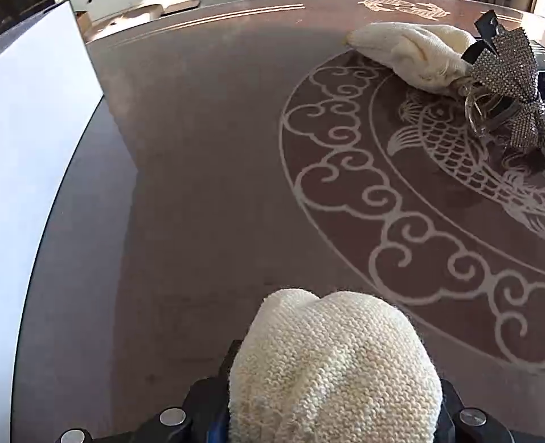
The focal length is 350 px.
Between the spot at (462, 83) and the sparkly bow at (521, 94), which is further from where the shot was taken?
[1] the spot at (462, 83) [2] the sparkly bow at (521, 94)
[1]
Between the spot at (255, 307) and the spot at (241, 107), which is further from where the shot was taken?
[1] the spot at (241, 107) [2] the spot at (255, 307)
[1]
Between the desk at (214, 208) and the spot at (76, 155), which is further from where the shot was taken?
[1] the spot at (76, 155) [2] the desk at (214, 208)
[1]
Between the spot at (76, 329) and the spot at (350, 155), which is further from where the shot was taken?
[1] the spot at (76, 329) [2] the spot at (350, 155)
[2]
